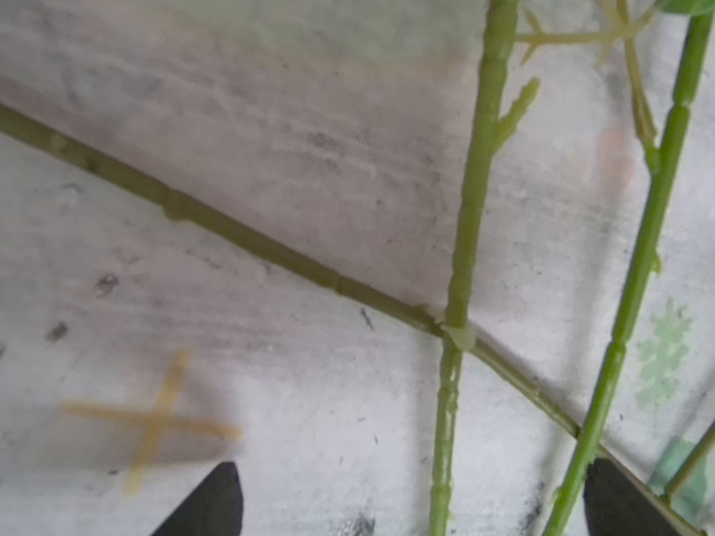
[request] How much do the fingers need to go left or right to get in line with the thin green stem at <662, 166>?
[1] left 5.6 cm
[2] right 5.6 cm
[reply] 2
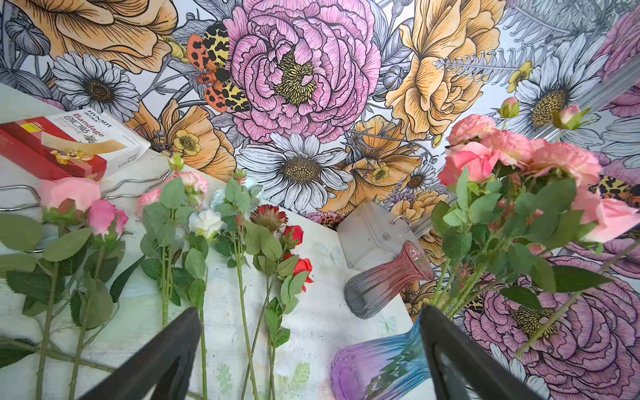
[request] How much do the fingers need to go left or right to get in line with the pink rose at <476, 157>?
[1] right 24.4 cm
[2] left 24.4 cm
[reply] 1
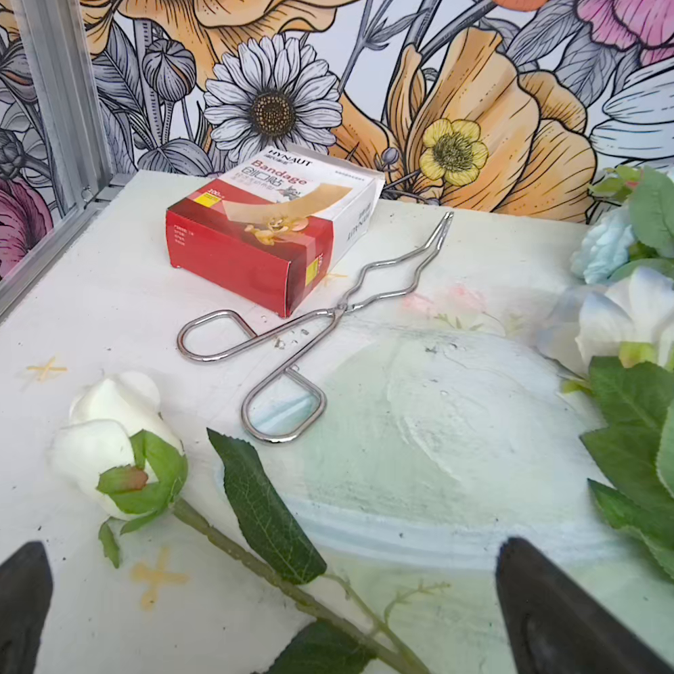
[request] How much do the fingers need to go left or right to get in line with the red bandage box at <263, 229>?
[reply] Left 1.0 cm
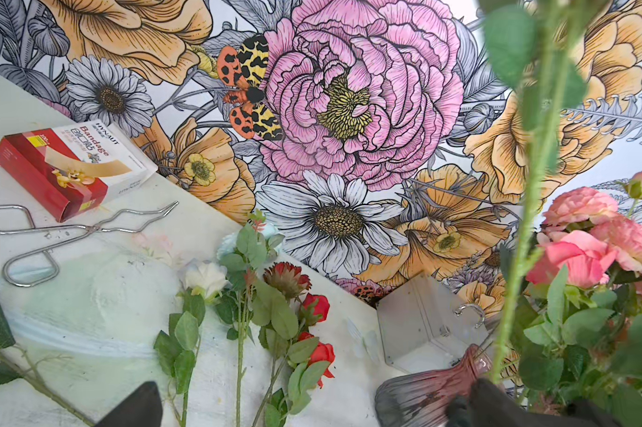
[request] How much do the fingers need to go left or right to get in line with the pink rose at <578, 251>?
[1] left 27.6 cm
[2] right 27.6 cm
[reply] 2
